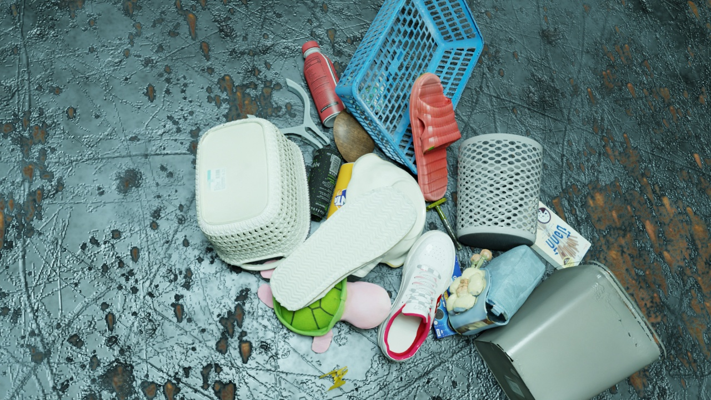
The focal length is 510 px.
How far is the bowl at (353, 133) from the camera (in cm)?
98.5
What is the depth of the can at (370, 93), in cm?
103.7
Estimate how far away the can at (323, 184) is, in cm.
96.4
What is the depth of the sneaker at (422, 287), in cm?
87.1
